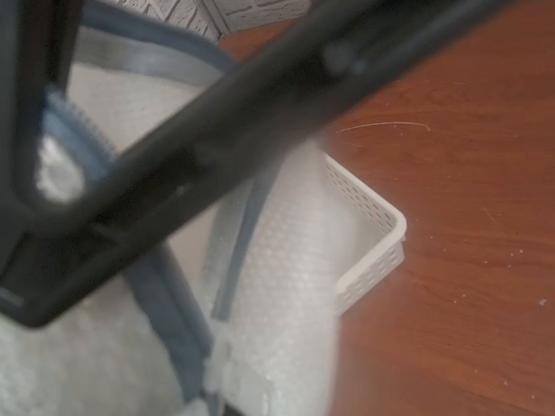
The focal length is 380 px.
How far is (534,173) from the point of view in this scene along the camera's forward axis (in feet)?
1.45

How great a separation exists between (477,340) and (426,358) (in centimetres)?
4.6

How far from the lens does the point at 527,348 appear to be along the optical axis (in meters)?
0.37

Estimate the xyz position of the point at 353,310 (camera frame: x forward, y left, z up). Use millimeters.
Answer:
(441, -77, -103)

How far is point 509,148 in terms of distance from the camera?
46.2 cm

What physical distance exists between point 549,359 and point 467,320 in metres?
0.06

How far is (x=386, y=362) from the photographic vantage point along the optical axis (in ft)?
1.33

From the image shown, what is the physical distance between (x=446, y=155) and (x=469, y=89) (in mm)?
93

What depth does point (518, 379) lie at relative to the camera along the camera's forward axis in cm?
36.6

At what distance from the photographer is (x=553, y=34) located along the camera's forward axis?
0.51 meters

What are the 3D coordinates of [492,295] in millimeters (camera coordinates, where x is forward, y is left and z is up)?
(401, -192, -75)

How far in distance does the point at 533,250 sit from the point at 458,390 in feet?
0.46

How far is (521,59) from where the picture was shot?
1.669 feet

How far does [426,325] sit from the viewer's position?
0.41 m

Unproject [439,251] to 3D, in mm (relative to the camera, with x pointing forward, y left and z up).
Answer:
(437, -162, -41)

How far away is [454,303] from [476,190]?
0.390 ft

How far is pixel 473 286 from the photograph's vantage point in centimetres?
41.1

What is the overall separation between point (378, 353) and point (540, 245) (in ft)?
0.57
